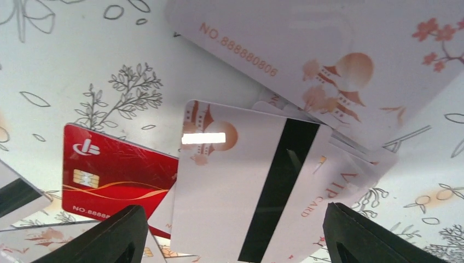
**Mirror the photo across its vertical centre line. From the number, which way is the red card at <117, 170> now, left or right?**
Right

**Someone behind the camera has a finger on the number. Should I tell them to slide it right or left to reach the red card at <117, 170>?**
Left

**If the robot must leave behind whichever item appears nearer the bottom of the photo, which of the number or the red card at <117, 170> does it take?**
The number

